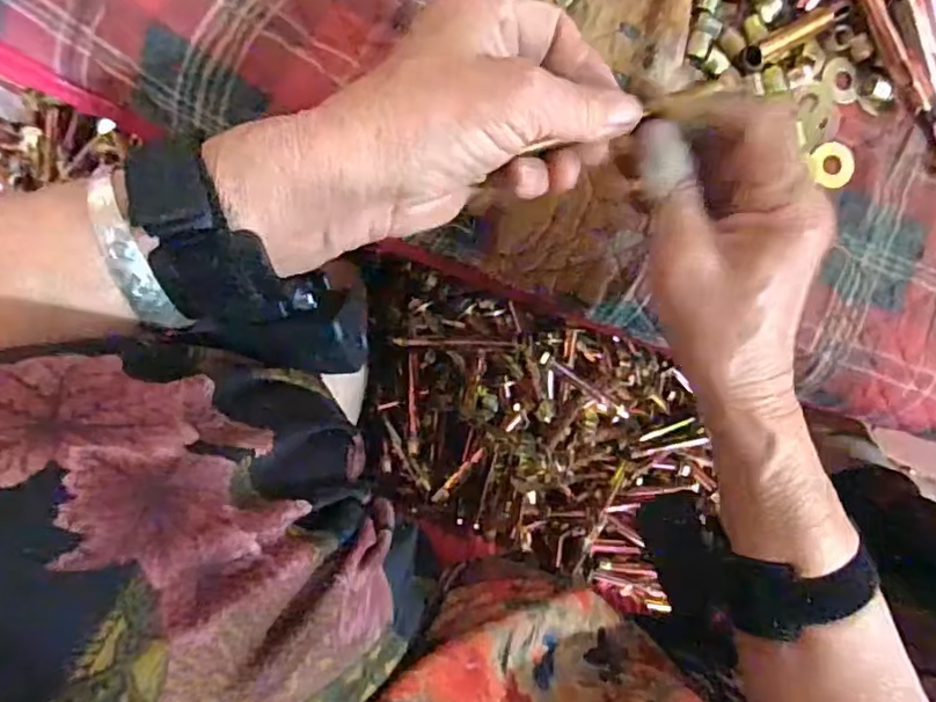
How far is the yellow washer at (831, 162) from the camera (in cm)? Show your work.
Opposite edges: (832, 141), (832, 189)
Actual span ≈ 2.7 cm
Span in pixels = 189 − 141 = 48 px
Focal length ≈ 670 px
Distance from the camera = focal length × actual span ÷ span in pixels = 670 × 2.7 ÷ 48 = 37.7 cm
